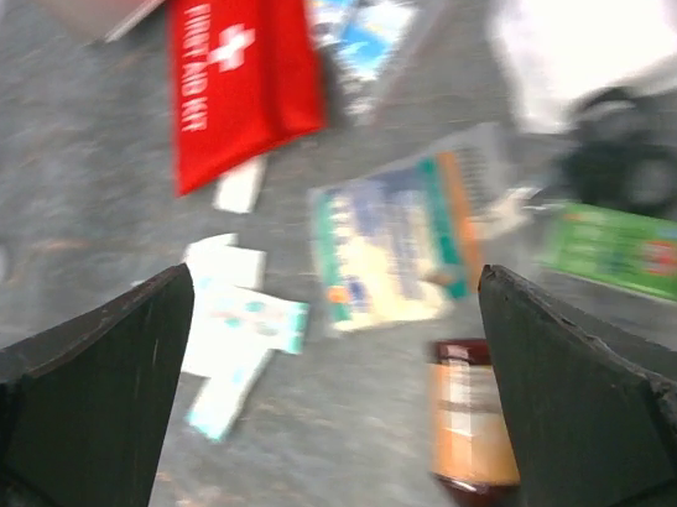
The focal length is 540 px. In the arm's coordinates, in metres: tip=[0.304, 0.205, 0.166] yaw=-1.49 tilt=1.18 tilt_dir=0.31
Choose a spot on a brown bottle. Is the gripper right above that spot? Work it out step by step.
Brown bottle: pixel (475, 466)
Spot straight below the gripper: (480, 306)
Gap right in the image ≈ 0.004 m
Gap up in the image ≈ -0.071 m
Image right, in the arm's axes = (cos(yaw), sin(yaw)) = (cos(-1.49), sin(-1.49)) = (0.081, -0.997)
Image up, in the arm's axes = (-sin(yaw), cos(yaw)) = (0.997, 0.081)
Move = gap right * image right + gap up * image up = 0.004 * (0.081, -0.997) + (-0.071) * (0.997, 0.081) = (-0.070, -0.010) m
Goal = tip + move = (0.304, 0.205) + (-0.070, -0.010) = (0.234, 0.195) m
Distance to move = sqrt((-0.070)^2 + (-0.010)^2) = 0.071 m
Lined up (within 0.02 m)? 0.071 >= 0.02, so no
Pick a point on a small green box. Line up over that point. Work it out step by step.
Small green box: pixel (621, 250)
Spot straight below the gripper: (480, 306)
Gap right in the image ≈ 0.070 m
Gap up in the image ≈ 0.021 m
Image right, in the arm's axes = (cos(yaw), sin(yaw)) = (cos(-1.49), sin(-1.49)) = (0.081, -0.997)
Image up, in the arm's axes = (-sin(yaw), cos(yaw)) = (0.997, 0.081)
Move = gap right * image right + gap up * image up = 0.070 * (0.081, -0.997) + 0.021 * (0.997, 0.081) = (0.027, -0.068) m
Goal = tip + move = (0.304, 0.205) + (0.027, -0.068) = (0.331, 0.137) m
Distance to move = sqrt(0.027^2 + (-0.068)^2) = 0.073 m
Lined up before moving (within 0.02 m)? 0.073 >= 0.02, so no
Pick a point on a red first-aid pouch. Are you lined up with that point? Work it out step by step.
Red first-aid pouch: pixel (245, 64)
Spot straight below the gripper: (480, 306)
Gap right in the image ≈ -0.143 m
Gap up in the image ≈ 0.166 m
Image right, in the arm's axes = (cos(yaw), sin(yaw)) = (cos(-1.49), sin(-1.49)) = (0.081, -0.997)
Image up, in the arm's axes = (-sin(yaw), cos(yaw)) = (0.997, 0.081)
Move = gap right * image right + gap up * image up = -0.143 * (0.081, -0.997) + 0.166 * (0.997, 0.081) = (0.154, 0.156) m
Goal = tip + move = (0.304, 0.205) + (0.154, 0.156) = (0.458, 0.361) m
Distance to move = sqrt(0.154^2 + 0.156^2) = 0.219 m
Lined up (within 0.02 m)? 0.219 >= 0.02, so no
